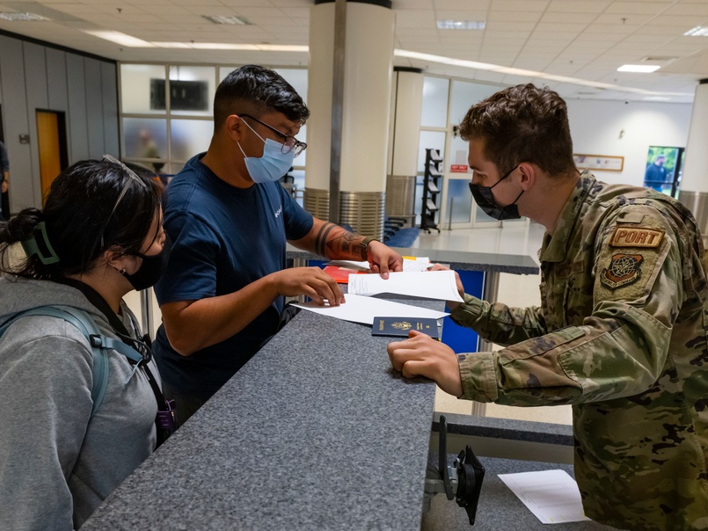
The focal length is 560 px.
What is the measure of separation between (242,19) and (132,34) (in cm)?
247

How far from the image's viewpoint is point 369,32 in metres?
5.76

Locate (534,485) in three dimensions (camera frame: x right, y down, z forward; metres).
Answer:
(0.43, 0.52, 1.35)

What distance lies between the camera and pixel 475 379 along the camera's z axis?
2.91 feet

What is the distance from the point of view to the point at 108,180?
102 cm

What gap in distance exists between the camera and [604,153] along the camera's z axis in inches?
607

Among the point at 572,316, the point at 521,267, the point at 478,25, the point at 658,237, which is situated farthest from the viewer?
the point at 478,25

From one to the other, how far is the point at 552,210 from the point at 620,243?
0.28m

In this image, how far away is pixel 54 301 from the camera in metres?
0.93

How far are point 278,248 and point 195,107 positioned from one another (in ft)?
36.6

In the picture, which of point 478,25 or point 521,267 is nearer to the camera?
point 521,267

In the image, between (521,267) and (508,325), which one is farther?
(521,267)

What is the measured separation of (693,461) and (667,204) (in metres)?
0.48

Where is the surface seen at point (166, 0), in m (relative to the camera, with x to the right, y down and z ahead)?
(-2.20, -3.10, 6.48)

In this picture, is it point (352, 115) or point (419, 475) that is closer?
point (419, 475)

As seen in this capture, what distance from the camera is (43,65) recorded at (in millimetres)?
9761

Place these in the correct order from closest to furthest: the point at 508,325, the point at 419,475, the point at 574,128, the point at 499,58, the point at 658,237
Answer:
the point at 419,475, the point at 658,237, the point at 508,325, the point at 499,58, the point at 574,128

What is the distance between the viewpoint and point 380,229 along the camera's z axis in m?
6.57

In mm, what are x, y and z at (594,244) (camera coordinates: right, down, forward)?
(464, -40, 1104)

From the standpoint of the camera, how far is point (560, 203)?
1218mm

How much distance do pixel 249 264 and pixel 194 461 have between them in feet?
2.89

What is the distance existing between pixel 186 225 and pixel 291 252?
1.45 metres

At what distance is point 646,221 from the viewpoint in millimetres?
979
